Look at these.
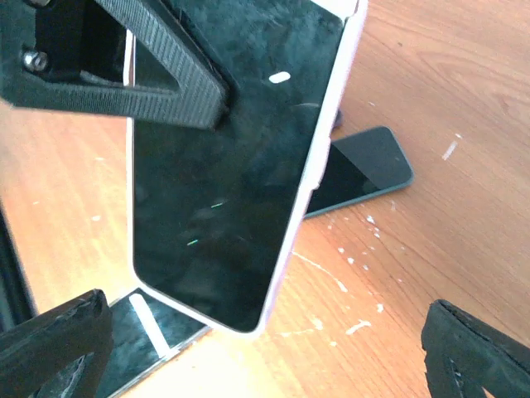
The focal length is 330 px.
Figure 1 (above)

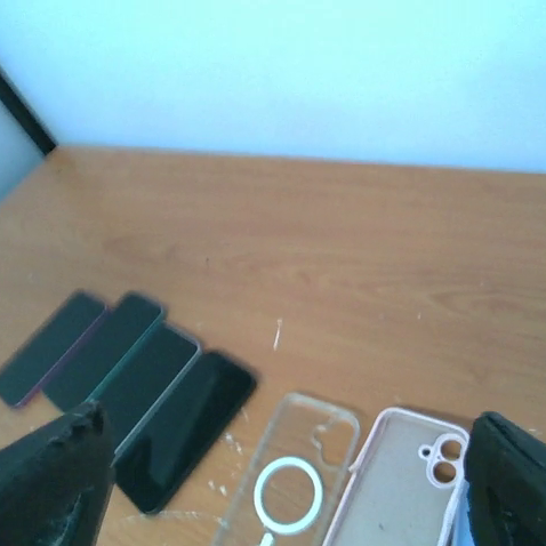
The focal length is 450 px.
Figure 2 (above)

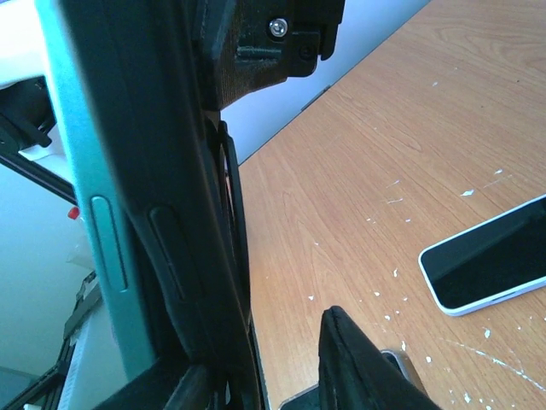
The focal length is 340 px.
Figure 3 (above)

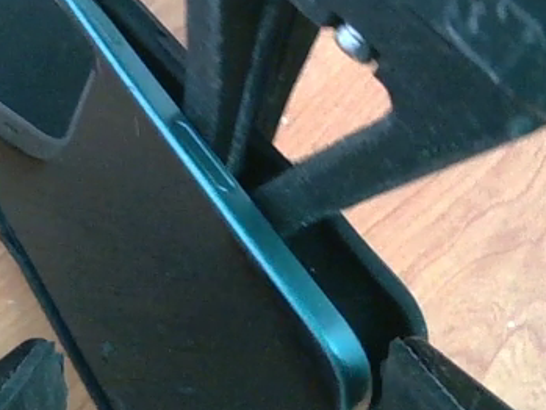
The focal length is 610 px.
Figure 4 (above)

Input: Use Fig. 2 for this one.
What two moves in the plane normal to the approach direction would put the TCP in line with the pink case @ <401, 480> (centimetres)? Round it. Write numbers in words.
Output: Eight centimetres right and twenty-two centimetres down.
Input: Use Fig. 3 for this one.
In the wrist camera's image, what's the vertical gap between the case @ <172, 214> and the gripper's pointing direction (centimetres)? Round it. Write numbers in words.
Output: Five centimetres up.
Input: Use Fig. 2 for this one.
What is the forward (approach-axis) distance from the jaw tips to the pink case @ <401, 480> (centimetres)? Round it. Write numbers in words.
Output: Fifteen centimetres.
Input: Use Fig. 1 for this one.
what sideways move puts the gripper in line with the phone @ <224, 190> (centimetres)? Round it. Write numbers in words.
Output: Two centimetres left.
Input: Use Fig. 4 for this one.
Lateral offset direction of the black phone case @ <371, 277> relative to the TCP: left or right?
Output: Right.
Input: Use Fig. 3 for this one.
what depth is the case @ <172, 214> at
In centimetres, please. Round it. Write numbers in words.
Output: Five centimetres.
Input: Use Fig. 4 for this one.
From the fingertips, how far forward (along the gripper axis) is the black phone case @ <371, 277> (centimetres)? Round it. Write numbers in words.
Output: Two centimetres.
